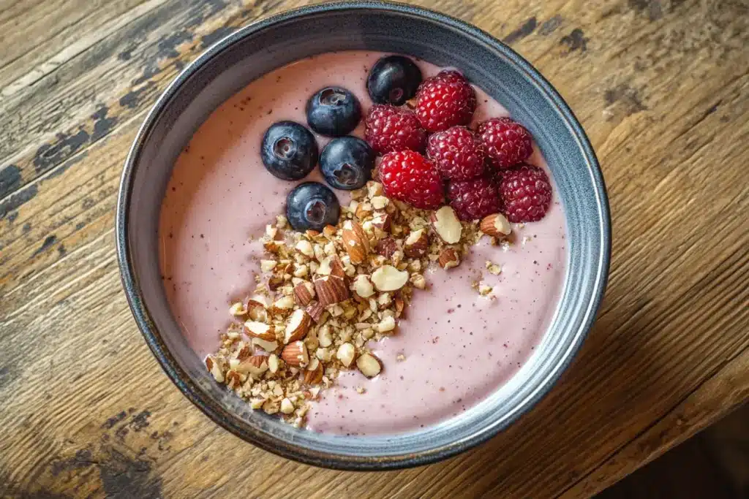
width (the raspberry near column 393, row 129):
0.8 inches
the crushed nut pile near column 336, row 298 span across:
2.2 inches
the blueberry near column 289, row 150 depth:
12.8 inches
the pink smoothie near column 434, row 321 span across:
4.8 inches
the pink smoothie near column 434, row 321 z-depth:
13.0 inches
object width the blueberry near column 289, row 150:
0.7 inches
